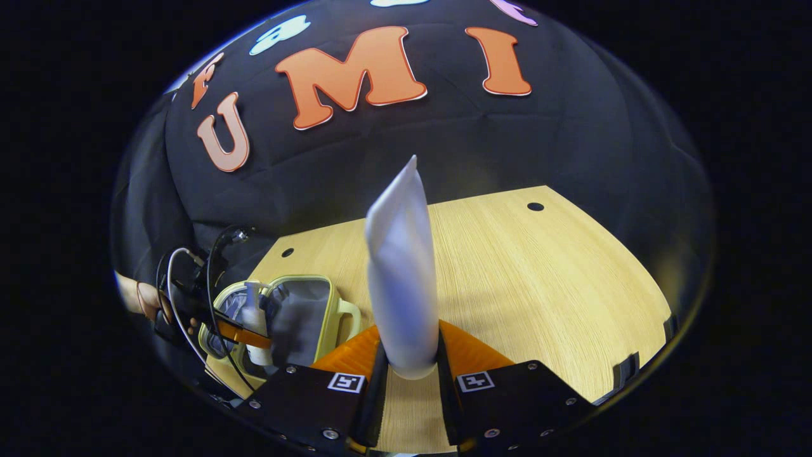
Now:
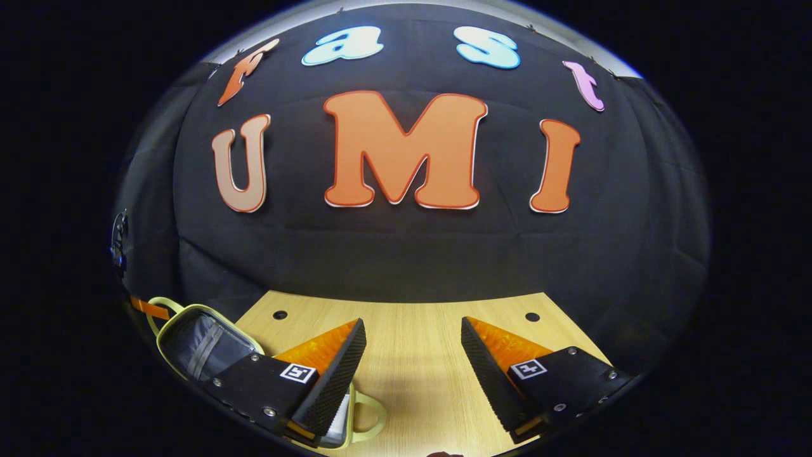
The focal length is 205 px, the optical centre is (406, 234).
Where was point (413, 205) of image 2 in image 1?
[369, 107]
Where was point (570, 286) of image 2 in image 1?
[572, 179]
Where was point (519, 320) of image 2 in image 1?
[521, 210]
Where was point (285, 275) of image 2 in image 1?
[285, 211]
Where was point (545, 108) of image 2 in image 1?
[465, 20]
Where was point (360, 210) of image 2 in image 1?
[325, 125]
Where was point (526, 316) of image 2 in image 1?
[529, 206]
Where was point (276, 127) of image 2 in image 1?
[245, 97]
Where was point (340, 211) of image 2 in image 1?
[310, 131]
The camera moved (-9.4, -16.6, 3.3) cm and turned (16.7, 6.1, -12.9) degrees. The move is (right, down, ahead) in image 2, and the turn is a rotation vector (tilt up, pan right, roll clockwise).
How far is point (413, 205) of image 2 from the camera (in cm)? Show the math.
Same point in image 1: (369, 107)
Lens distortion: too large to triangulate
Depth ≈ 47.7 cm
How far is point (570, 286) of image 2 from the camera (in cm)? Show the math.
Same point in image 1: (572, 179)
Lens distortion: too large to triangulate
Depth ≈ 62.1 cm
